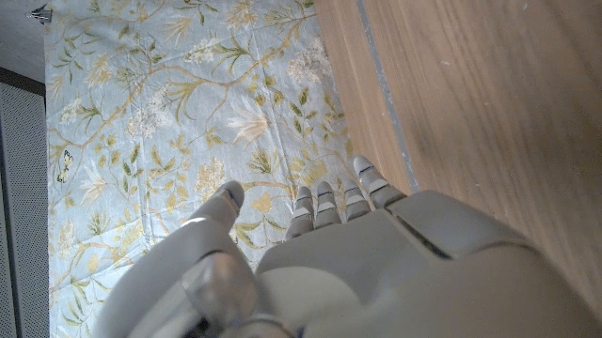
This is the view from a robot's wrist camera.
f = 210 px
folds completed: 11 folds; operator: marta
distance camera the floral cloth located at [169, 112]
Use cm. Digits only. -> 52.8
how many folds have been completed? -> 11 folds
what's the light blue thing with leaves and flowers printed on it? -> a floral cloth
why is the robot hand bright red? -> it isn't red, the robot hand is grey.
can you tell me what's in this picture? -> a grey robot hand is reaching over a wooden surface and a light blue cloth with a floral print.
